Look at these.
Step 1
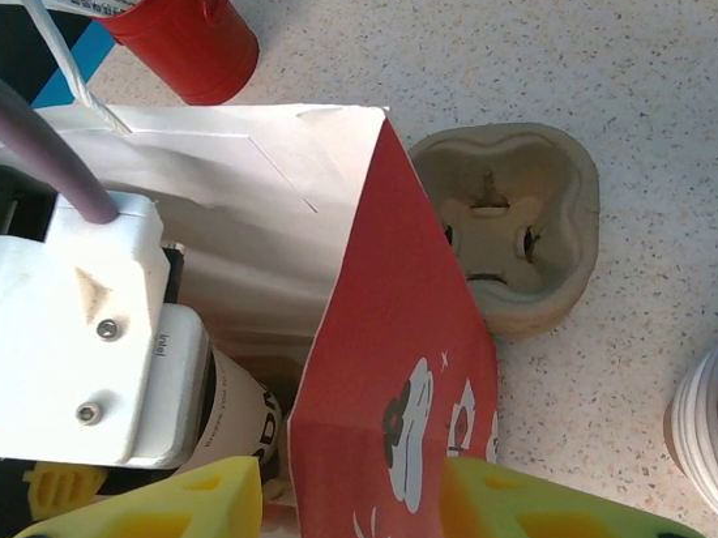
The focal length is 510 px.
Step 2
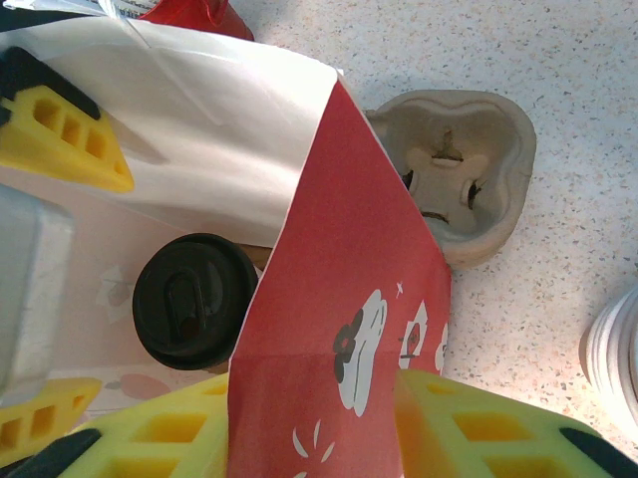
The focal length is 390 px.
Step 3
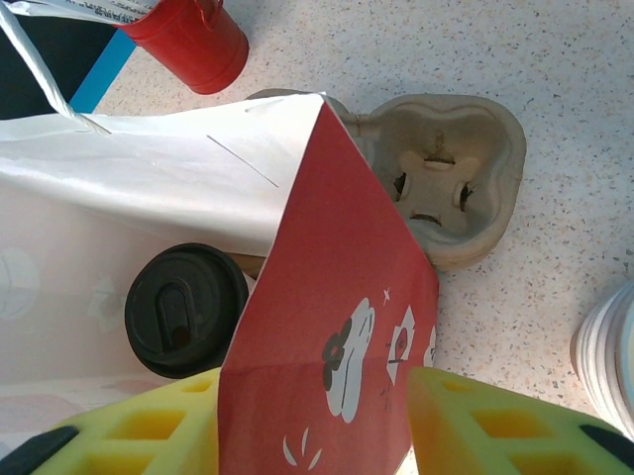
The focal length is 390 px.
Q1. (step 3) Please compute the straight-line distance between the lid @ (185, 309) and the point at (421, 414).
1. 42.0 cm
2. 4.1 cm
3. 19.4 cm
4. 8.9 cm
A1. 3. 19.4 cm

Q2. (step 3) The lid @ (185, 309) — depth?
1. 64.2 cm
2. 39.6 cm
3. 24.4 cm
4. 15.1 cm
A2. 3. 24.4 cm

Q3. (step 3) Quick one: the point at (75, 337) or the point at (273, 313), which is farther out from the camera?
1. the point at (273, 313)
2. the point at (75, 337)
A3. 2. the point at (75, 337)

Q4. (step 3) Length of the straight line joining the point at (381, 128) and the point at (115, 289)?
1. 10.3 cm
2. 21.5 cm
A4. 2. 21.5 cm

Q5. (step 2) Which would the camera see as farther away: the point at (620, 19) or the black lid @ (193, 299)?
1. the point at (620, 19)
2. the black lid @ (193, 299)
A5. 1. the point at (620, 19)

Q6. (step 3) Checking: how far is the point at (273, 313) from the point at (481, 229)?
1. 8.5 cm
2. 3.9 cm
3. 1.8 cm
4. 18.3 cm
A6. 4. 18.3 cm

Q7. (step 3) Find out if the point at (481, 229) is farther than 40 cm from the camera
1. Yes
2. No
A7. 2. No

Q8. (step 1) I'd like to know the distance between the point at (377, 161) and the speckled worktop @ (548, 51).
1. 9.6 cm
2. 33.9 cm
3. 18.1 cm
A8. 2. 33.9 cm

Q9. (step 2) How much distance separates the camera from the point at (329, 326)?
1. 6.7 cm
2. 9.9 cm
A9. 2. 9.9 cm

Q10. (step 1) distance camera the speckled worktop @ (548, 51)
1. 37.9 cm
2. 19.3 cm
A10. 1. 37.9 cm

